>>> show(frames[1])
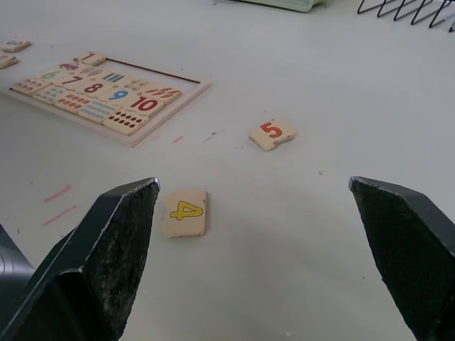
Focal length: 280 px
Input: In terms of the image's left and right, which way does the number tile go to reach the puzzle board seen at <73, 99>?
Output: left
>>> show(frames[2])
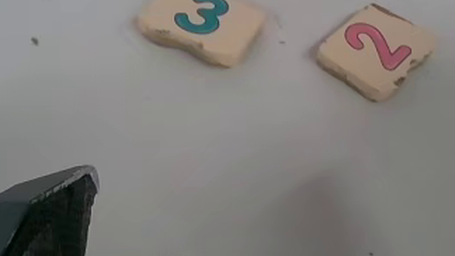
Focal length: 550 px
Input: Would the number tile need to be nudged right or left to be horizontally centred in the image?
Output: left
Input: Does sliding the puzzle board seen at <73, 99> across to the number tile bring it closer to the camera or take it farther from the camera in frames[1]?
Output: closer
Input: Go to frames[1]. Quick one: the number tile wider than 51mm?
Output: no
